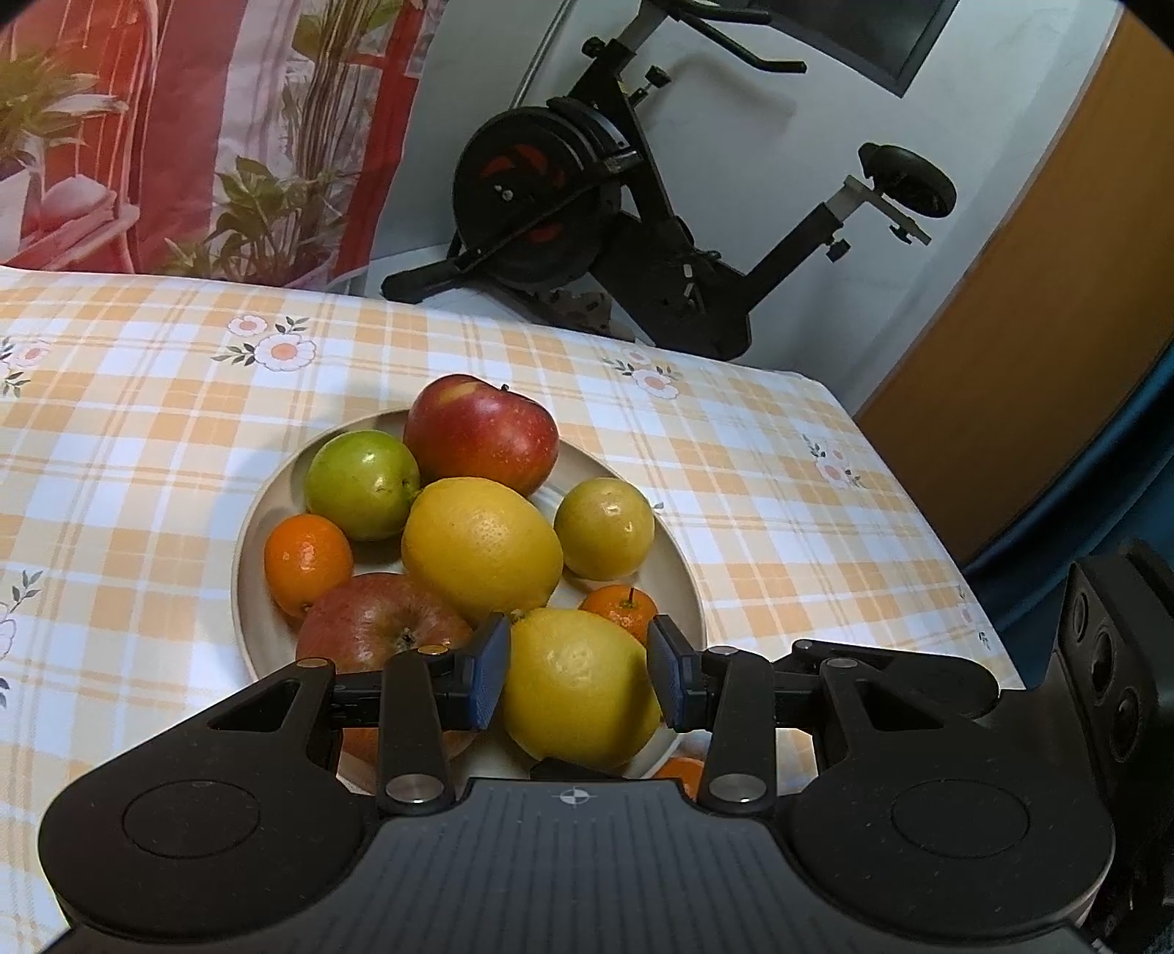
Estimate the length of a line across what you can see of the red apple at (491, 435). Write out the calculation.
Physical span ≈ 6.8 cm
Edge pixels: (405, 424), (559, 444)
Apparent span = √((559 - 405)² + (444 - 424)²) = 155 px
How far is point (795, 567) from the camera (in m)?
0.330
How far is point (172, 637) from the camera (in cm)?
16.5
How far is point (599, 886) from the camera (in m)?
0.045
